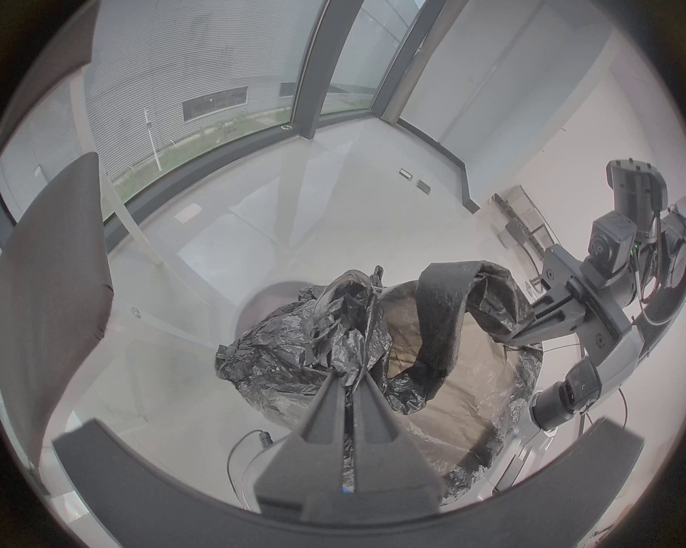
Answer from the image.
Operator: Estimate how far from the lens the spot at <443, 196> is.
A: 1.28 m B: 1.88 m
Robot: A: 1.28 m
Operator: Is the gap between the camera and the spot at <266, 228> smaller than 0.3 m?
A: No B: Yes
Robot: A: No
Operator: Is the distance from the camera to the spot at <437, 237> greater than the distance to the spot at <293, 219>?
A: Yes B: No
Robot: A: Yes
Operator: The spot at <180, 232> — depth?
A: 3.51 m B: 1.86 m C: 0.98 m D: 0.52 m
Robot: D: 0.52 m
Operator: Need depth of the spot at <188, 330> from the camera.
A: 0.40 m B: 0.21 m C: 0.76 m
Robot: A: 0.40 m
